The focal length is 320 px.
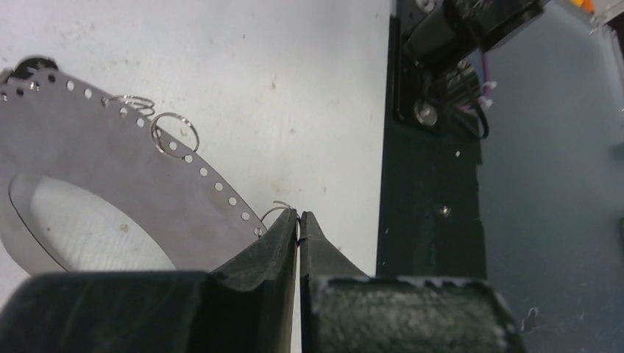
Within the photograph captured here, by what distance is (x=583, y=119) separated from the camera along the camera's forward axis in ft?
1.682

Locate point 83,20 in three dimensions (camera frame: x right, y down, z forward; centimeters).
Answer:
(-16.3, -11.5, 22.7)

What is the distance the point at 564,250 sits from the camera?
1.281ft

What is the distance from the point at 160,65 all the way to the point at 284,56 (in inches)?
4.26

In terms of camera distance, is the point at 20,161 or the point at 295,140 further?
the point at 295,140

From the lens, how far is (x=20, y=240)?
17.9 cm

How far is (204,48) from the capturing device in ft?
0.858

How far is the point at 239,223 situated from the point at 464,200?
26.6 cm

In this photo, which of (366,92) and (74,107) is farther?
(366,92)

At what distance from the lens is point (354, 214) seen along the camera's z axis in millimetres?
278

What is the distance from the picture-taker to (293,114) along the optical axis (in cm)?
28.0

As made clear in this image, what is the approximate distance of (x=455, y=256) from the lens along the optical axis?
1.018 feet

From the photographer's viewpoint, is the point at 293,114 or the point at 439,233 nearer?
the point at 293,114

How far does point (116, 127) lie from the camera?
164 mm

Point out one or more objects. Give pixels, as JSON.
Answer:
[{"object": "keyring", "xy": [154, 134]}]

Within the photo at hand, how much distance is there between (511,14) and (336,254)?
10.82 inches

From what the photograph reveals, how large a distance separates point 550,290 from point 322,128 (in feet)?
1.050

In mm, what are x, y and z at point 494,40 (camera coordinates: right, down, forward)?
(164, -125, 280)
